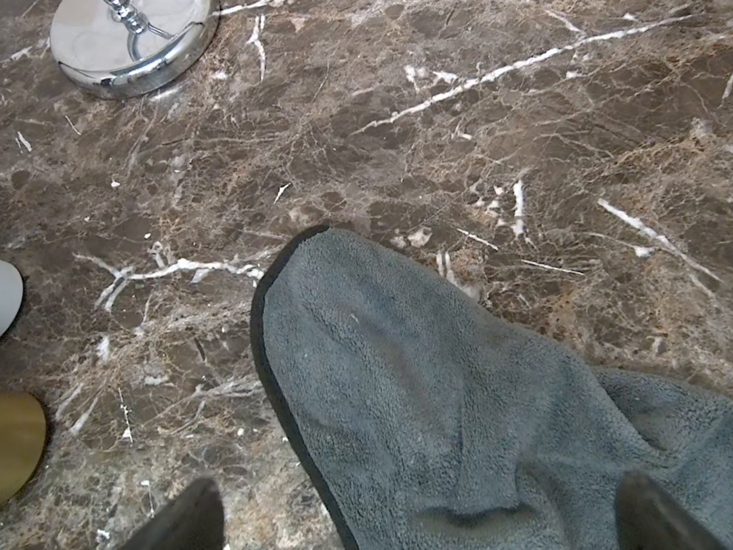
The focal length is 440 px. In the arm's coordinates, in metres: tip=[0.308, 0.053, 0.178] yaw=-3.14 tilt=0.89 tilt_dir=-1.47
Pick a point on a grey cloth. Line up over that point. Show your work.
Grey cloth: pixel (439, 402)
Where the gripper would land: (451, 475)
Error right in the image ≈ -0.007 m
Error up in the image ≈ 0.034 m
Image right, in the arm's axes = (cos(yaw), sin(yaw)) = (cos(-3.14), sin(-3.14)) = (-1.000, -0.002)
Image up, in the arm's axes = (-sin(yaw), cos(yaw)) = (0.002, -1.000)
Move = error right · image right + error up · image up = -0.007 · (-1.000, -0.002) + 0.034 · (0.002, -1.000) = (0.007, -0.034) m
Goal = tip + move = (0.308, 0.053) + (0.007, -0.034) = (0.315, 0.019) m
Distance to move = √(0.007² + (-0.034)²) = 0.035 m
Lined up already (within 0.02 m)? 0.035 ≥ 0.02, so no
